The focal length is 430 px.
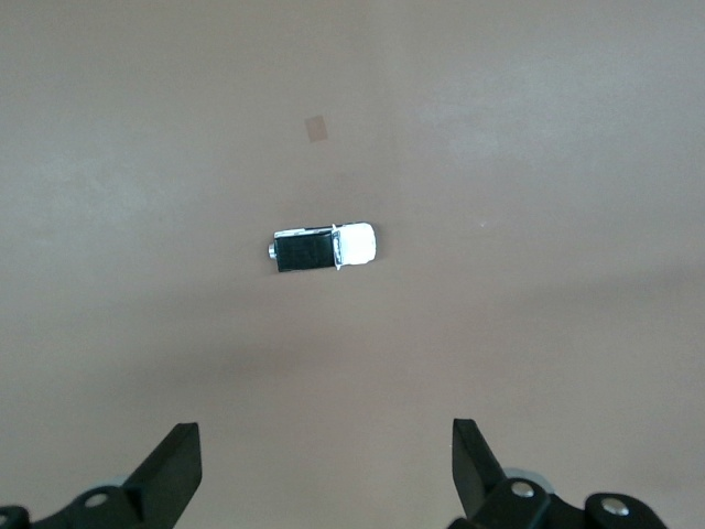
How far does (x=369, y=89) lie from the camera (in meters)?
0.526

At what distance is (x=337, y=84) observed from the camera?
52.5 cm

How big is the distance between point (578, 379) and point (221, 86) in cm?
61.3

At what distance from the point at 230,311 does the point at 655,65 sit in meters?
0.620

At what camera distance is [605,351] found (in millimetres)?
583

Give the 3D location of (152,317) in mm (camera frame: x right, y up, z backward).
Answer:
(-277, -66, -580)

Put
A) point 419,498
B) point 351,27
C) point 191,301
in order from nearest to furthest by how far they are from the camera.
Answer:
point 351,27 < point 191,301 < point 419,498

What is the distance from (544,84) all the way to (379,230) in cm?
27.1

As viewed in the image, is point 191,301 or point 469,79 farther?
point 191,301

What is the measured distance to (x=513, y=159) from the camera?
539mm

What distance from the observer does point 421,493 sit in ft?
2.046

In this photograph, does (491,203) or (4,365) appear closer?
(491,203)

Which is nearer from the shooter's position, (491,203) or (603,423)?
(491,203)

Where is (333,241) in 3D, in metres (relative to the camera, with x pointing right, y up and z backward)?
(-0.028, 0.034, -0.529)

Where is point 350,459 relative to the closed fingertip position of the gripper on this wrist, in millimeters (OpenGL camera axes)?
(3, -212, -450)

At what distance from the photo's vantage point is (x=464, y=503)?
13.8cm

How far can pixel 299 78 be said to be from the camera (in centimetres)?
52.4

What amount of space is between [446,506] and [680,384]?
1.223ft

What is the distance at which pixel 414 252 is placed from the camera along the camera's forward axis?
0.562 meters

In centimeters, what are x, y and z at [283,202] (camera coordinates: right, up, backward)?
(-9.3, 8.7, -55.2)

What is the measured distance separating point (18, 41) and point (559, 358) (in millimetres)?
801

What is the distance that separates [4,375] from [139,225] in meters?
0.295

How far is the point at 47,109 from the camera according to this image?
0.532 meters

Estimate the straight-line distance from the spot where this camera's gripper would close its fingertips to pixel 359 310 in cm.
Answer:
41.3

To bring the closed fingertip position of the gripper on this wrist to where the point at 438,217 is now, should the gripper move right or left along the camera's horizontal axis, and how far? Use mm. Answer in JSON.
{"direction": "right", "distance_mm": 118}

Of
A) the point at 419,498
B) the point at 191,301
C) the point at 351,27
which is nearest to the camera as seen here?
the point at 351,27

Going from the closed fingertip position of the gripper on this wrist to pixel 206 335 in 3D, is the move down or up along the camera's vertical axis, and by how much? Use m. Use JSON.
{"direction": "down", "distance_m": 0.029}
